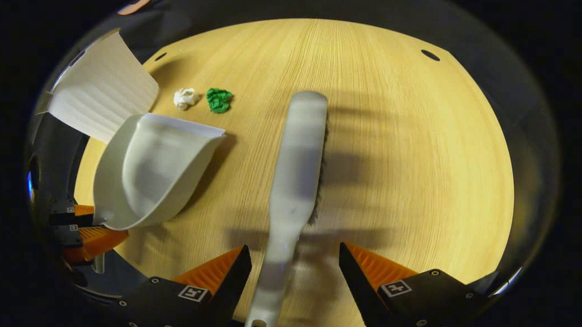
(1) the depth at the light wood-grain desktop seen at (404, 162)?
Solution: Close to 175 mm.
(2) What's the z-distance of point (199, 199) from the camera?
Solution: 186 mm or so.
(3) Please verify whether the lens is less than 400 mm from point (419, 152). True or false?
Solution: true
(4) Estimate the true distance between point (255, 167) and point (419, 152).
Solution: 190 mm or so.
